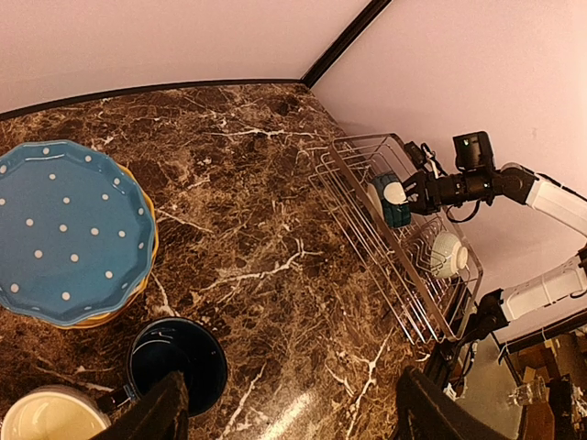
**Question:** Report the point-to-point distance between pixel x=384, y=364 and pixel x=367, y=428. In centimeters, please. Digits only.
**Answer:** 11.8

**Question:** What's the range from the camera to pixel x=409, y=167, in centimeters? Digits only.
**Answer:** 80.4

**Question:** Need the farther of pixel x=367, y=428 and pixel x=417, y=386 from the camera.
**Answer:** pixel x=367, y=428

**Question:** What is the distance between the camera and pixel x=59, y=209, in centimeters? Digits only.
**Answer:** 25.2

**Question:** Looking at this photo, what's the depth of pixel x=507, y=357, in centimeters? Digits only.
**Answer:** 75.7

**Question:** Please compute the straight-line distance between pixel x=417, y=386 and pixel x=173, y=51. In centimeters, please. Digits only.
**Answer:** 56.7

